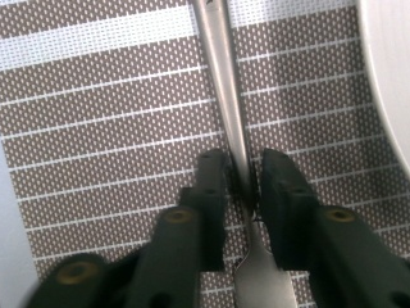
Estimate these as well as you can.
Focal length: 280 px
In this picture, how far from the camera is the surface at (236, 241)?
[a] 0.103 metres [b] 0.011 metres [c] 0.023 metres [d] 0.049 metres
[a]

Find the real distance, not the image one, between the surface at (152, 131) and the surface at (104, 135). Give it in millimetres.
19 millimetres.

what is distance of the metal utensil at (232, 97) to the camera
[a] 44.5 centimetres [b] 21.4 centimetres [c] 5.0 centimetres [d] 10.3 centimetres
[d]

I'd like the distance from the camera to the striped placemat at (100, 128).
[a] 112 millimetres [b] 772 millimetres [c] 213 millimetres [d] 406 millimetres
[a]

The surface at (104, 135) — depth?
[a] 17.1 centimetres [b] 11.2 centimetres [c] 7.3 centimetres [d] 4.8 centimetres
[b]

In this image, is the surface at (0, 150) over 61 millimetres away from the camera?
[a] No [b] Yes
[b]

